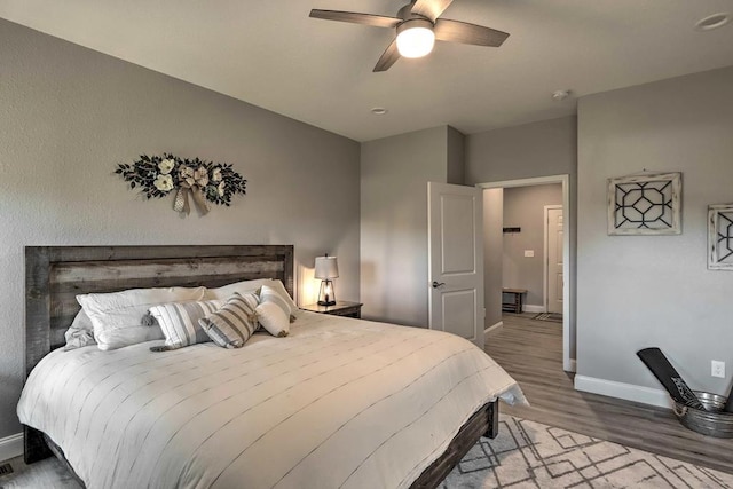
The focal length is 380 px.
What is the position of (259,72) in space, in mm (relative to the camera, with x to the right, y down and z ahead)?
(-842, -1352, 2969)

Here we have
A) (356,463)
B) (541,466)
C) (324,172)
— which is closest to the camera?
(356,463)

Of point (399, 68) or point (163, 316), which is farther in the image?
point (399, 68)

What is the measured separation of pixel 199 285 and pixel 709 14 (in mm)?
3899

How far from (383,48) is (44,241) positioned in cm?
257

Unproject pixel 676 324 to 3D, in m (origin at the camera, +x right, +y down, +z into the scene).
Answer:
(2.50, 0.65, 3.05)

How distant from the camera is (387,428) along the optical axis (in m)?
1.54

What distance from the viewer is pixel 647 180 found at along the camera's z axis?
10.3ft

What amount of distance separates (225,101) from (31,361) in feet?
7.95

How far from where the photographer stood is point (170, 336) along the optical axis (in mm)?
2293

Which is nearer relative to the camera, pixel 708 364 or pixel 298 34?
pixel 298 34

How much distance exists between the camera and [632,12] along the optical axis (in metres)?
2.20

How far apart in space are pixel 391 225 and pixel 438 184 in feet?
3.02

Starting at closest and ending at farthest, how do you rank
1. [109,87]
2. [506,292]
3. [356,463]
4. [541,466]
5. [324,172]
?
[356,463] < [541,466] < [109,87] < [324,172] < [506,292]

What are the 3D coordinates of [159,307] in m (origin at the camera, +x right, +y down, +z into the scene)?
(-1.32, 0.40, 2.40)

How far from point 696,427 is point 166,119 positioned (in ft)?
14.9

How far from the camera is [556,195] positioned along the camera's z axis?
23.5 feet

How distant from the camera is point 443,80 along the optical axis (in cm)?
313

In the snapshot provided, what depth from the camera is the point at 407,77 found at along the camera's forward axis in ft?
10.1

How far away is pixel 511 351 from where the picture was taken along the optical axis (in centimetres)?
476

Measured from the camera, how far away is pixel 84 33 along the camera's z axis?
2439 millimetres

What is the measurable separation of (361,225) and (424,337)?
2738mm
